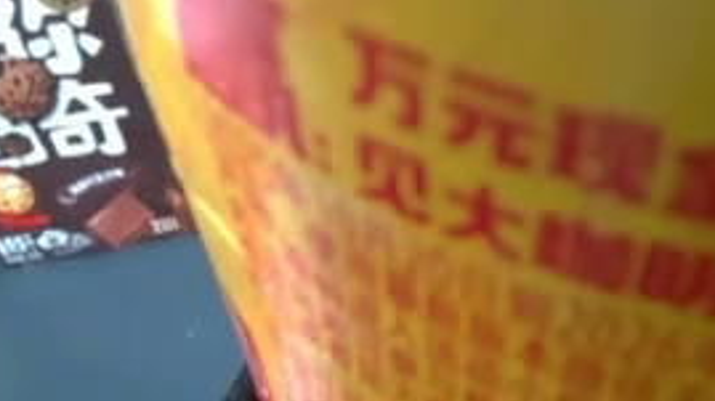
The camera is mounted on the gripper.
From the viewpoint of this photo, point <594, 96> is 33 millimeters away.
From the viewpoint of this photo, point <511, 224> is 37 millimeters away.
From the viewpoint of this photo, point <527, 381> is 42 millimeters away.
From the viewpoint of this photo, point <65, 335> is 356 millimeters away.
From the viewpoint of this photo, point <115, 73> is 342 millimeters away.
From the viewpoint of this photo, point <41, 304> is 374 millimeters away.
